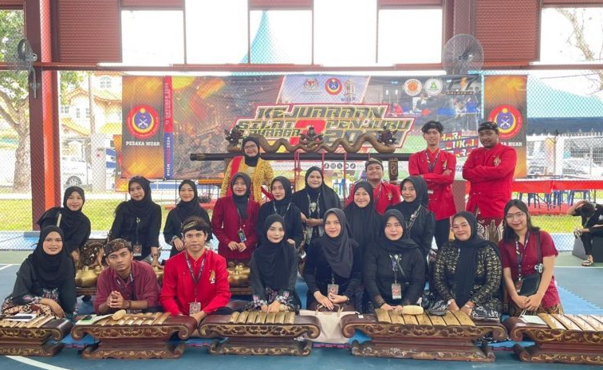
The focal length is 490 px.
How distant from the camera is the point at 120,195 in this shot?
1459 cm

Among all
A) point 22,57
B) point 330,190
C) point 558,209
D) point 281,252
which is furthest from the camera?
point 558,209

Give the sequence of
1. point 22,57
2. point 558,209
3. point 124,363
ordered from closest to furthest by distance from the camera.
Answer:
1. point 124,363
2. point 22,57
3. point 558,209

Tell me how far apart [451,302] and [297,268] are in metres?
1.37

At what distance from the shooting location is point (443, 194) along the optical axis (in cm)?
534

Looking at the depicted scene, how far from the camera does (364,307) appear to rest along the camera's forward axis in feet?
14.8

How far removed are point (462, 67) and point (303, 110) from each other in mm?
2765

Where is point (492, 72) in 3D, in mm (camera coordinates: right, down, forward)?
(3663, -2164, 9352)

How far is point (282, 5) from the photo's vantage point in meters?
9.19

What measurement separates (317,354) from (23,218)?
10.9m

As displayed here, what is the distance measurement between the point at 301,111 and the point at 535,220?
679 cm

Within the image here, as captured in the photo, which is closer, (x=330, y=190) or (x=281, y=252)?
(x=281, y=252)

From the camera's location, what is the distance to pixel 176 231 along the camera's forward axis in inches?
214

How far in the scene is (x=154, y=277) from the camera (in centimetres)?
424

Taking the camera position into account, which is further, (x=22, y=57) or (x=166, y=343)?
(x=22, y=57)

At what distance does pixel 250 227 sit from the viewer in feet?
17.3

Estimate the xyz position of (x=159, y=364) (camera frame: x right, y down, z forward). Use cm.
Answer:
(-106, 134, 362)

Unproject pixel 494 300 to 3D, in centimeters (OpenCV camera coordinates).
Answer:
(164, 98, 414)

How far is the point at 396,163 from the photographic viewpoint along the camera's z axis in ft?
19.0

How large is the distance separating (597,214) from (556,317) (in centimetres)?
427

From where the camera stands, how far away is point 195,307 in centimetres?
400

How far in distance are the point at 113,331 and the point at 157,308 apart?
0.54 meters
